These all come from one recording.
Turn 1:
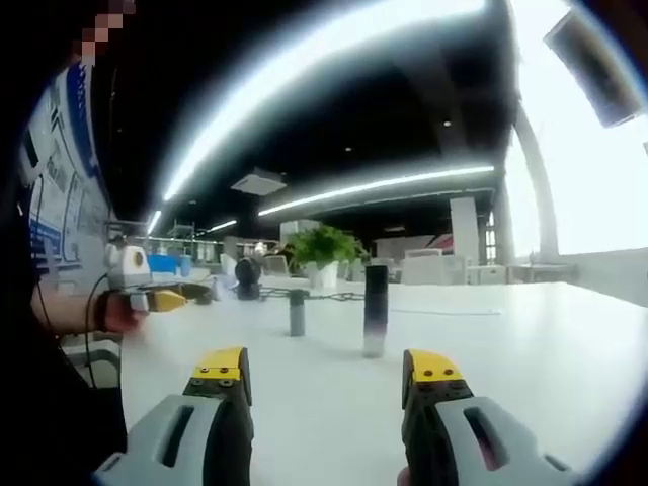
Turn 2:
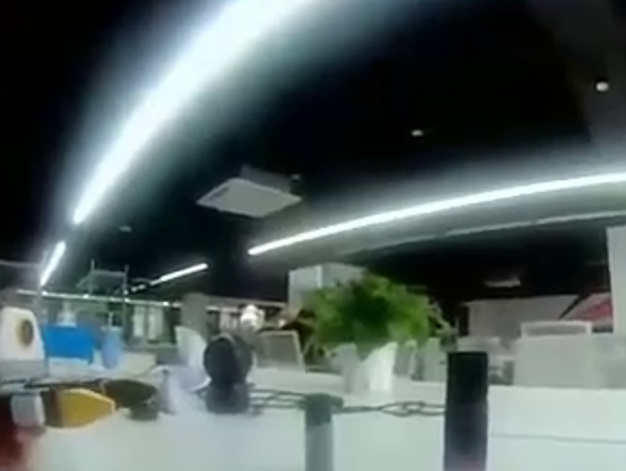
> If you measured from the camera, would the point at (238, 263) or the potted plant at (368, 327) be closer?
the potted plant at (368, 327)
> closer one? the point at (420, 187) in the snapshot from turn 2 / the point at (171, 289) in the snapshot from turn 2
the point at (420, 187) in the snapshot from turn 2
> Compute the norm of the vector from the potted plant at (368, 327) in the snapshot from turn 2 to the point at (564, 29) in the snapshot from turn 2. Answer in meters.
~2.15 meters
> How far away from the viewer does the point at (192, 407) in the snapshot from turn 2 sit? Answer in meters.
~0.68 meters
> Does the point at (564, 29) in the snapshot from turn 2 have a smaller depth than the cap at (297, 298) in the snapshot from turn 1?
no
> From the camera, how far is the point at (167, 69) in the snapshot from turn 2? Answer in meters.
~2.49 meters
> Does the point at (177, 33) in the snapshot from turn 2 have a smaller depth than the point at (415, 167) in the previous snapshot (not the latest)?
yes
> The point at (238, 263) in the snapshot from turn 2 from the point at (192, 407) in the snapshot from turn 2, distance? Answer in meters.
~4.68 meters
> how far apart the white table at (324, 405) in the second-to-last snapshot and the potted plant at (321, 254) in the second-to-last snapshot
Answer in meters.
~0.82 meters
